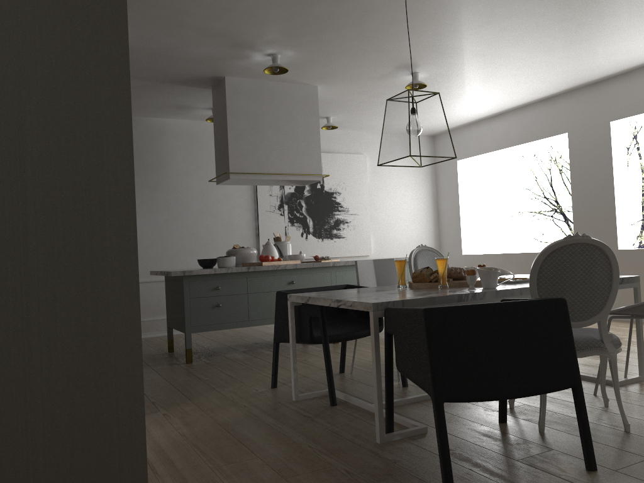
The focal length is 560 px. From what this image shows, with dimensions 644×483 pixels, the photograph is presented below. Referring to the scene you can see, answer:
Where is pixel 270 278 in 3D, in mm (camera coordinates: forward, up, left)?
(4646, -307, 427)

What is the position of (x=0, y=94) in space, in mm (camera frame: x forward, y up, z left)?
(665, 176, 384)

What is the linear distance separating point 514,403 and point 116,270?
2527 mm

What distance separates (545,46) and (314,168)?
2.19 m

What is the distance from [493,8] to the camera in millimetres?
3724

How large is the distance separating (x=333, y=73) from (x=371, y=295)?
279 cm

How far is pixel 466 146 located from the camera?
730cm

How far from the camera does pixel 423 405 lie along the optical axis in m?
2.82

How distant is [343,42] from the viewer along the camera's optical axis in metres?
4.19

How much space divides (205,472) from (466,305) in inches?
45.1

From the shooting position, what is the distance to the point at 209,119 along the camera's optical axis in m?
5.89

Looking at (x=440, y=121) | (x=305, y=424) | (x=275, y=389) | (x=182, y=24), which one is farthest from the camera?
(x=440, y=121)

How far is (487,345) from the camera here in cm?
194

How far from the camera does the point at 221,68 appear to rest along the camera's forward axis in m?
4.62

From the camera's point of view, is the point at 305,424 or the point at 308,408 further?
the point at 308,408

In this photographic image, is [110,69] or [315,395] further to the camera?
[315,395]

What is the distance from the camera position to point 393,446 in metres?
2.27

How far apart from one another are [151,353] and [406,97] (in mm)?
3286

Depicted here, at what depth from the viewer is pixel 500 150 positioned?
683cm

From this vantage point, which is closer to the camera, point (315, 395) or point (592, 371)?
point (315, 395)

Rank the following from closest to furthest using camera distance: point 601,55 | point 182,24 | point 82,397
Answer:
point 82,397 → point 182,24 → point 601,55

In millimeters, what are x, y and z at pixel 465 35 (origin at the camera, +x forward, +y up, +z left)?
(4178, 1543, -1077)

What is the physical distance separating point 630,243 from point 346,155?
3375mm
